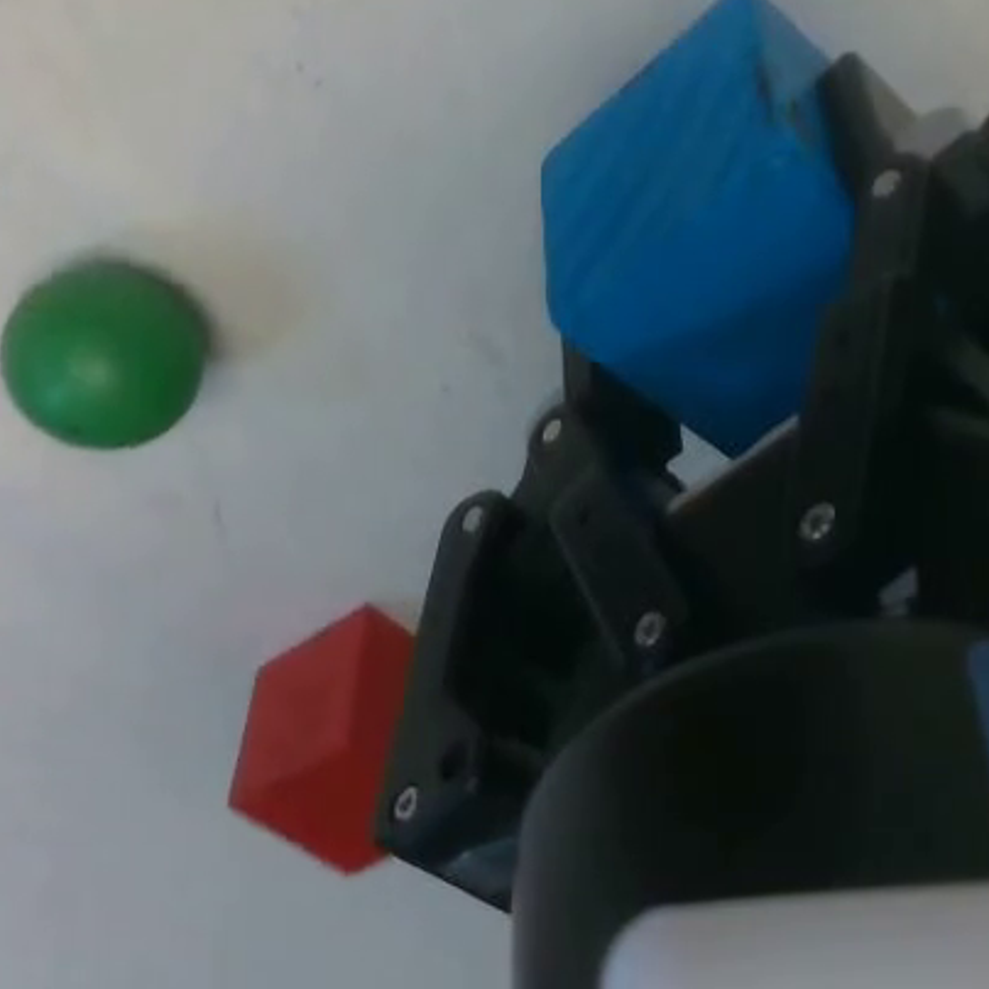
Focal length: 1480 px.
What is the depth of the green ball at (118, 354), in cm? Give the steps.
True size ≈ 4.5 cm
Endpoints: (1, 354), (209, 354)
Apparent size = 209 - 1 = 208 px
Depth = focal length · true size / apparent size = 1480 · 4.5 / 208 = 32.0 cm
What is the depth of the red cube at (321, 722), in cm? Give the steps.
True size ≈ 6.4 cm
Endpoints: (302, 846), (337, 623)
Apparent size = √((337 - 302)² + (846 - 623)²) = 226 px
Depth = focal length · true size / apparent size = 1480 · 6.4 / 226 = 41.9 cm
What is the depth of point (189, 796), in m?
0.509
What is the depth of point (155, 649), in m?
0.455
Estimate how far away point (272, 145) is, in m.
0.330
